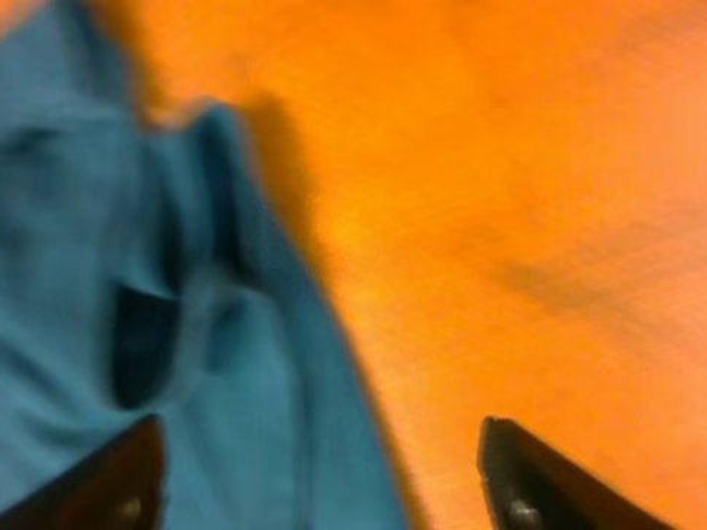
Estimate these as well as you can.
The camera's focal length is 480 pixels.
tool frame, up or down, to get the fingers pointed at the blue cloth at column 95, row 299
Go down.
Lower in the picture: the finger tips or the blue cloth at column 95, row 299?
In the picture, the finger tips appear lower than the blue cloth at column 95, row 299.
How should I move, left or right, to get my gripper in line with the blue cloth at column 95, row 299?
Pretty sure it's left.
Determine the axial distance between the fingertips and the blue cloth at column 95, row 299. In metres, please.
I'd say 0.105 metres.
